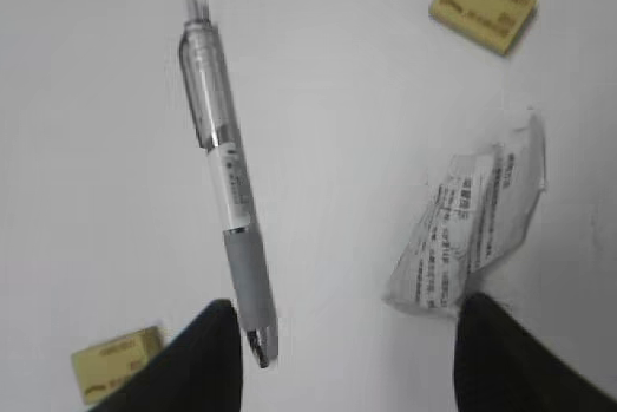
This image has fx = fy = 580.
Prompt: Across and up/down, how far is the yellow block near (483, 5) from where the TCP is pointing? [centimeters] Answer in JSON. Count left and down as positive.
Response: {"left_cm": -5.0, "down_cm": -5.7}

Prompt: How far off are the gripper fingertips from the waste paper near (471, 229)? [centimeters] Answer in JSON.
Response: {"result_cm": 7.2}

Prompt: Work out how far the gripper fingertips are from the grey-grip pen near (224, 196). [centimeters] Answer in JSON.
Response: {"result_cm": 11.8}

